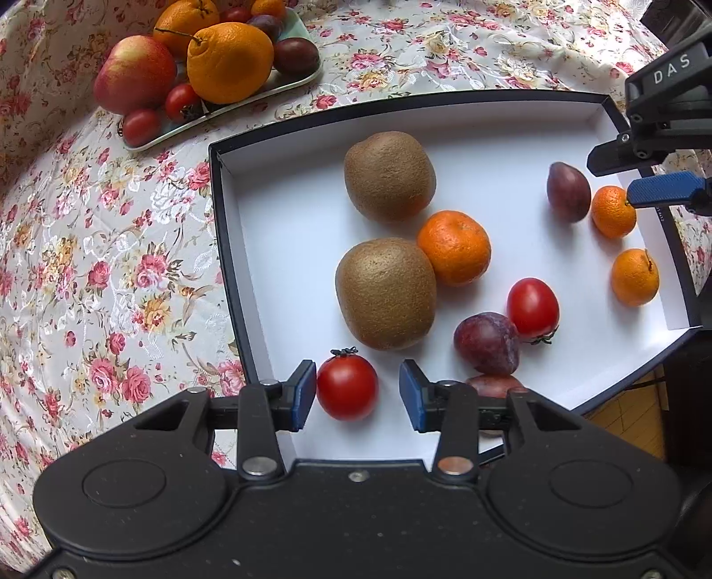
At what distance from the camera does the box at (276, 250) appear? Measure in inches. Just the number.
7.9
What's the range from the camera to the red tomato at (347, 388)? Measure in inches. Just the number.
6.2
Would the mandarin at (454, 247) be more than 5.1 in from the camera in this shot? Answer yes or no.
Yes
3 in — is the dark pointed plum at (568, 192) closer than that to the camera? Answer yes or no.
No
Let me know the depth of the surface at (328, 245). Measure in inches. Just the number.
7.9
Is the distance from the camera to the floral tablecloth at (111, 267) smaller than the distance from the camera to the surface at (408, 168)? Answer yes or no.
No
